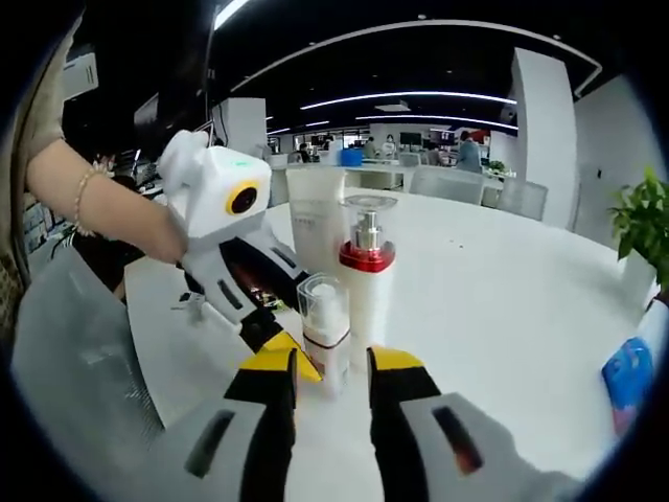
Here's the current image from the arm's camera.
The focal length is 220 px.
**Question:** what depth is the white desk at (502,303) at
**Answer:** About 261 millimeters from the camera.

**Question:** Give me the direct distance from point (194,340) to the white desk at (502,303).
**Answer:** Approximately 450 millimeters.

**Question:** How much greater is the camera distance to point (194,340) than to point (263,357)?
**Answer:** Looks like 141 millimeters.

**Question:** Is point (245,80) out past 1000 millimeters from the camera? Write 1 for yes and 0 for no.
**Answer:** 1

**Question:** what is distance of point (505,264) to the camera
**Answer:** 365 millimeters from the camera.

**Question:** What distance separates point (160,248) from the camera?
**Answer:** Estimated at 145 millimeters.

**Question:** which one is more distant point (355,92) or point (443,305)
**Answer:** It's point (355,92).

